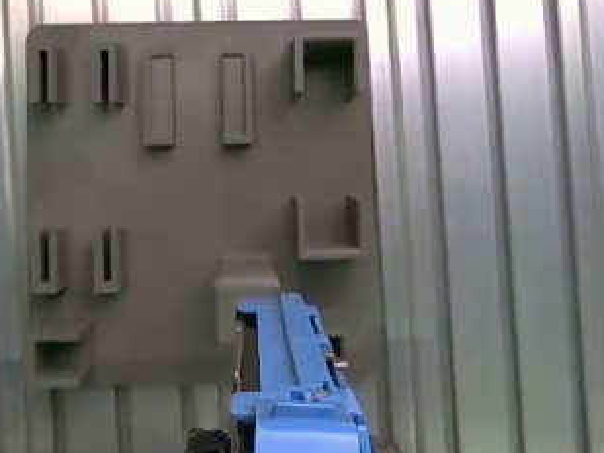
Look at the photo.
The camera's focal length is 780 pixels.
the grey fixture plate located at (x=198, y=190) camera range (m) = 0.459
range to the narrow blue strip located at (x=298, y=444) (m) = 0.129
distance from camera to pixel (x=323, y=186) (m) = 0.465
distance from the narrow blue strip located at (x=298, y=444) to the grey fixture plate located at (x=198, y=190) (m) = 0.341
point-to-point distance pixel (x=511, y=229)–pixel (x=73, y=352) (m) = 0.271
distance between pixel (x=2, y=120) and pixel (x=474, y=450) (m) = 0.352
